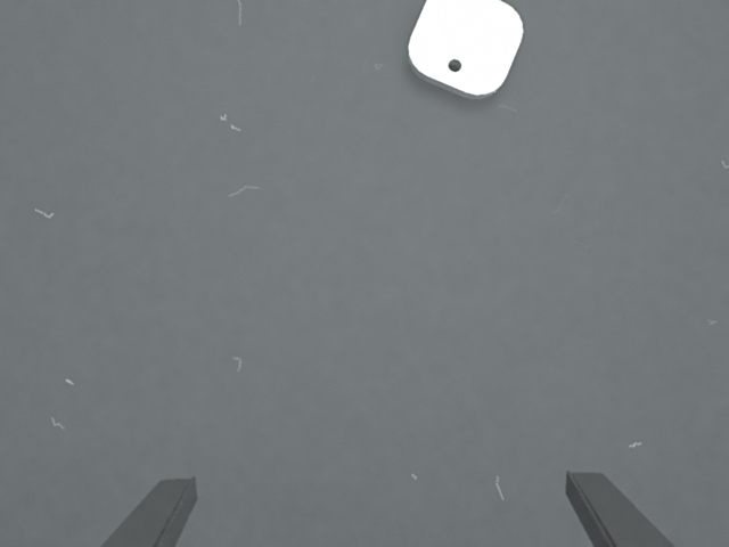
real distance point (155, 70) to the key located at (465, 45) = 8.2 cm
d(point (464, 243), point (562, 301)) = 2.9 cm
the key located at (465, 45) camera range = 15.8 cm
